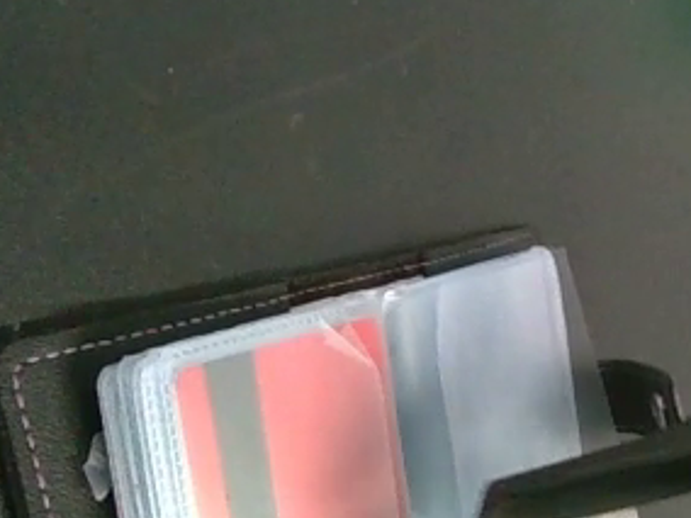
Estimate the camera's range to the spot at (x=336, y=276). Reply in plain English. Close to 19.7 centimeters.
Say the depth of the spot at (x=310, y=417). Reply in plain English. About 17.1 centimeters.
Give me the direct distance from the spot at (x=30, y=164) to the spot at (x=641, y=373). Reply in plain English. 16.7 centimeters or so.
I need to know if the spot at (x=98, y=443) is closer than 31 centimeters to the camera. Reply YES or NO. YES
